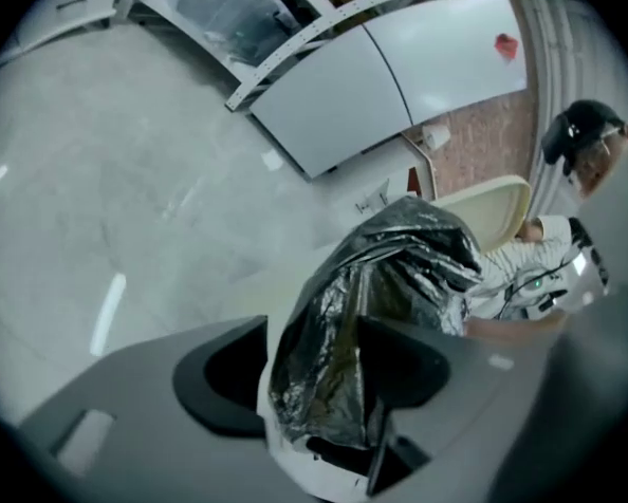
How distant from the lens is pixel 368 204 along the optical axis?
114.7cm

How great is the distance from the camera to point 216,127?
1.576 ft

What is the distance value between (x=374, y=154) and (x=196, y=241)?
4.573ft

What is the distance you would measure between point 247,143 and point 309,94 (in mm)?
360

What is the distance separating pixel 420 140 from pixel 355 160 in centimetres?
61.4

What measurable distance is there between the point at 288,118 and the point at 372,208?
0.86 metres

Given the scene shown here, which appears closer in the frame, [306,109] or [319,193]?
[306,109]

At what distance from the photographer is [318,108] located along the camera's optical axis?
582 mm

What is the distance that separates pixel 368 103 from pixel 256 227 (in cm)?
74.7

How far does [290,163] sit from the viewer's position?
2.836 ft

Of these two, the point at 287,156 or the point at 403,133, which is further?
the point at 403,133

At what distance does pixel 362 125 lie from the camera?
2.067ft

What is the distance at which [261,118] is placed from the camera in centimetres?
62.7

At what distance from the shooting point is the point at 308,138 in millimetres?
717

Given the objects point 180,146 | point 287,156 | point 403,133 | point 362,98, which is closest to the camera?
point 180,146

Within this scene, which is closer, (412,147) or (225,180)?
(225,180)

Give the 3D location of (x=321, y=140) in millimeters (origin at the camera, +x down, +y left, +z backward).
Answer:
(-579, -42, -718)

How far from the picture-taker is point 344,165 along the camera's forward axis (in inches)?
54.74

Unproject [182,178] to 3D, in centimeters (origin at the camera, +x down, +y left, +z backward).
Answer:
(-21.2, 39.0, -36.2)

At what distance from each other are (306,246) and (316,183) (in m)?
0.57

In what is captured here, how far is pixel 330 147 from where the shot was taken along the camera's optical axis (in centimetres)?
74.9

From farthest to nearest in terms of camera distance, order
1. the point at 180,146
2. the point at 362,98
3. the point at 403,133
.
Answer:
1. the point at 403,133
2. the point at 362,98
3. the point at 180,146

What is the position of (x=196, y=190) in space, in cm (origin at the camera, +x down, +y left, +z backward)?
(-17.9, 35.5, -39.5)
